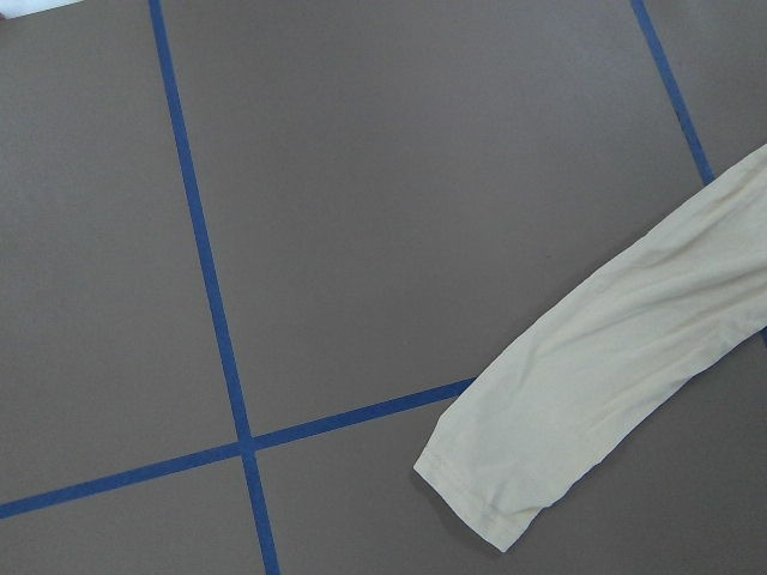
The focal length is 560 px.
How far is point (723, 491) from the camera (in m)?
0.40
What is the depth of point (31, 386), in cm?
41.7
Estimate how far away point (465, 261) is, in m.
0.43
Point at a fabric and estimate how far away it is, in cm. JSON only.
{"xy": [653, 318], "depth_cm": 42.2}
